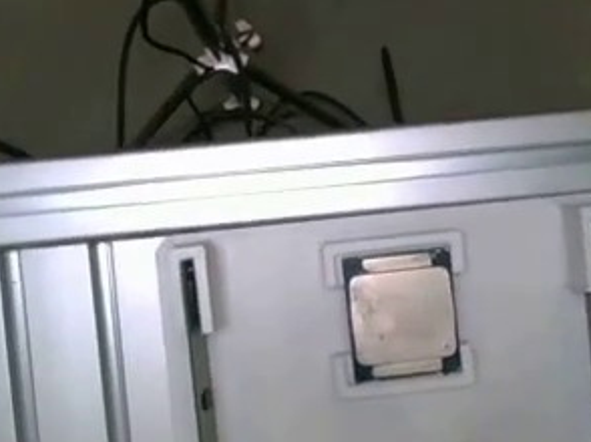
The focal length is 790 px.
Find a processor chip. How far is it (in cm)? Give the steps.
Position in the image: (403, 316)
Endpoints: (396, 256), (408, 376)
Span in pixels = √((408 - 396)² + (376 - 256)²) = 121 px
Actual span ≈ 4.9 cm
Distance from the camera = focal length · actual span / span in pixels = 790 · 4.9 / 121 = 32.0 cm
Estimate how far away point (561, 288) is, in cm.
33.2
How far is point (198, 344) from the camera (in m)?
0.317
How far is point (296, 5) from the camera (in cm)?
116.1
